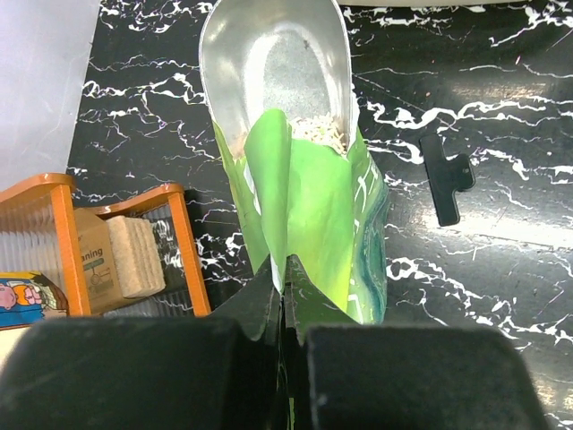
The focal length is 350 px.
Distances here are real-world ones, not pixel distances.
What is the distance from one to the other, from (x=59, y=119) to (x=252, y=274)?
39.1 centimetres

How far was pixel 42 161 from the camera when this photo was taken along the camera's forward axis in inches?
20.41

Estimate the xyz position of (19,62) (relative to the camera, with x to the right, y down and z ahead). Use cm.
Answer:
(-36.5, -21.2, 47.0)

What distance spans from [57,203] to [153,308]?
0.198m

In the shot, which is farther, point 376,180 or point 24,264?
point 24,264

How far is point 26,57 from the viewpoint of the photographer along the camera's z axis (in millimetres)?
478

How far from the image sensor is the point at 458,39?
0.386 metres

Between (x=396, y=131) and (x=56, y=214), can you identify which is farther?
(x=396, y=131)

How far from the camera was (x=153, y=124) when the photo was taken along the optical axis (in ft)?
1.669

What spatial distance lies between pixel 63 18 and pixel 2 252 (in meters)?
0.368

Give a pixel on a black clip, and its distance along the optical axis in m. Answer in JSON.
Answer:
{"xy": [445, 176], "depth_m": 0.371}

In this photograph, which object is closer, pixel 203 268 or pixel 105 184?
pixel 203 268

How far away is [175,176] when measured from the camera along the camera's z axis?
488 mm

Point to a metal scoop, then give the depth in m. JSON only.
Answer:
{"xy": [273, 63], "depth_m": 0.188}

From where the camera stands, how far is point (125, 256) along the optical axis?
1.373 feet

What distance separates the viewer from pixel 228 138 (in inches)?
7.32

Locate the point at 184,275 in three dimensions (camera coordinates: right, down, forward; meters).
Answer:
(-0.137, 0.076, 0.465)

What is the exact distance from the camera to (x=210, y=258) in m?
0.459

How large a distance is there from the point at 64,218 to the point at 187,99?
0.243 meters
